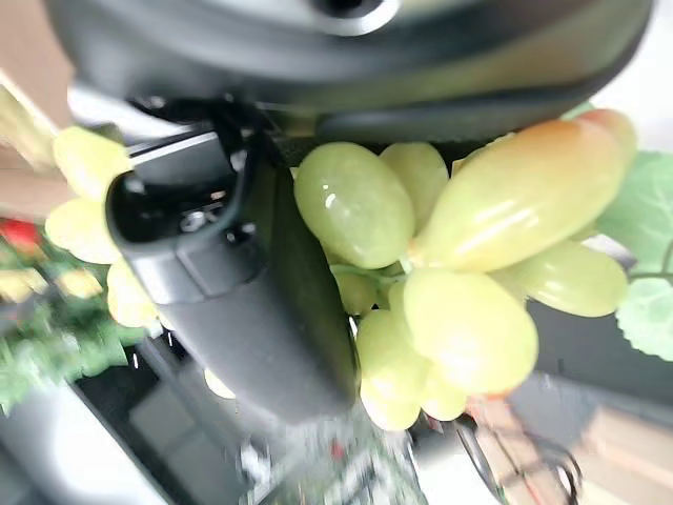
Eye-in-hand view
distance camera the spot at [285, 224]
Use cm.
That's 6.9 centimetres.
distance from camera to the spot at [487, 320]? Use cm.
7.4 centimetres, roughly.
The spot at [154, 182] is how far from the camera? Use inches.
It's about 2.4 inches away.
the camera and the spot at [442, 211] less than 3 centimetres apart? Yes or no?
No
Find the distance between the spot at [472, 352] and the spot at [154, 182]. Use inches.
Best guess: 3.0 inches.
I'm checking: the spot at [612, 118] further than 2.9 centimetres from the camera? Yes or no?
Yes
